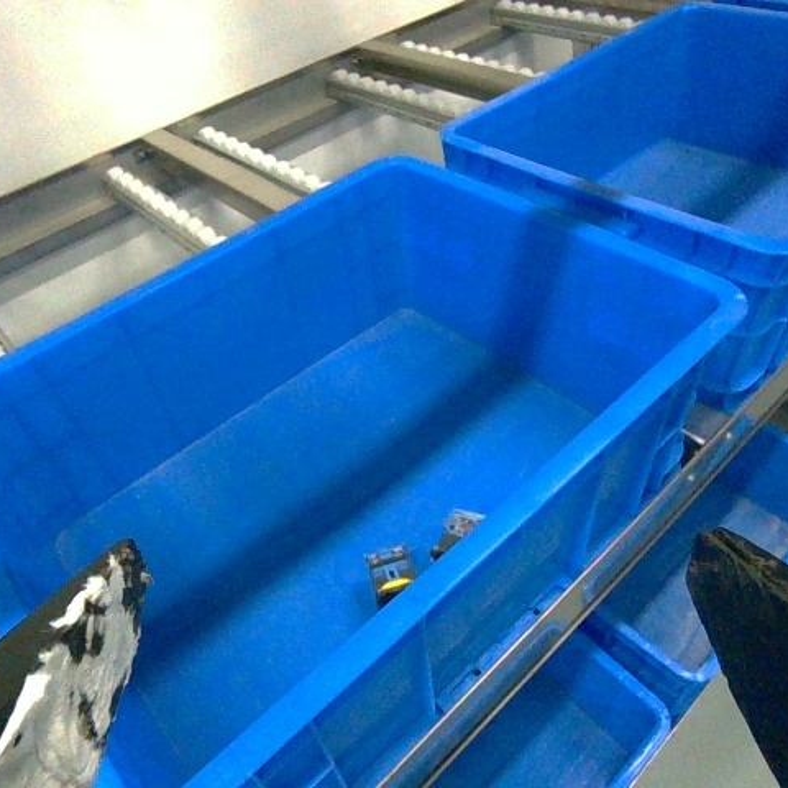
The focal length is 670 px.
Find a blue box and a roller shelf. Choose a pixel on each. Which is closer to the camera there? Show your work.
Blue box: at (316, 247), depth ≈ 55.4 cm
Roller shelf: at (155, 196), depth ≈ 94.9 cm
Comparison: 55.4 < 94.9
Answer: blue box
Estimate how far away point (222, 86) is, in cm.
110.1
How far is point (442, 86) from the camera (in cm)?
109.9
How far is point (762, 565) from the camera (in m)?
0.086
